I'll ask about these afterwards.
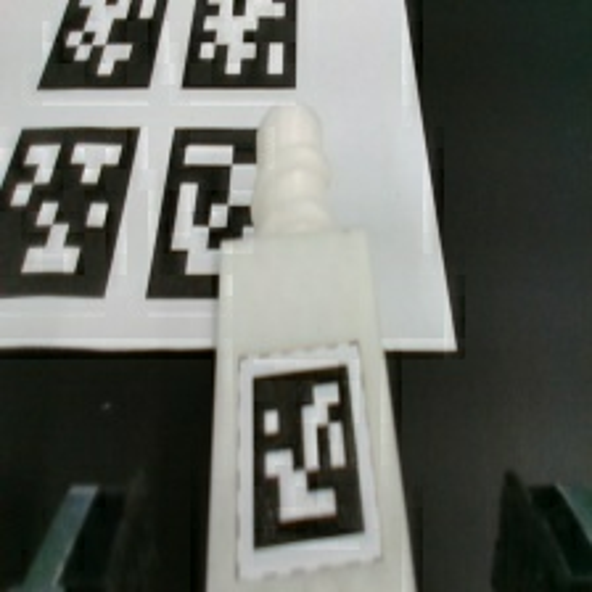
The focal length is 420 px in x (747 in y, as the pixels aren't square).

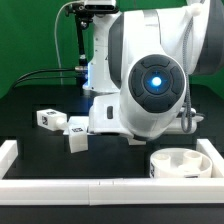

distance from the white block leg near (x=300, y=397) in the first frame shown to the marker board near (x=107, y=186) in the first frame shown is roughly 11 cm
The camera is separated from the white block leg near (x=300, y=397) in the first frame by 8 cm.
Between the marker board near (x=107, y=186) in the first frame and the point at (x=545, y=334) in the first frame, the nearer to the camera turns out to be the point at (x=545, y=334) in the first frame.
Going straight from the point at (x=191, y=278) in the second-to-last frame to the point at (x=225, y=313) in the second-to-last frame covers 5 cm.
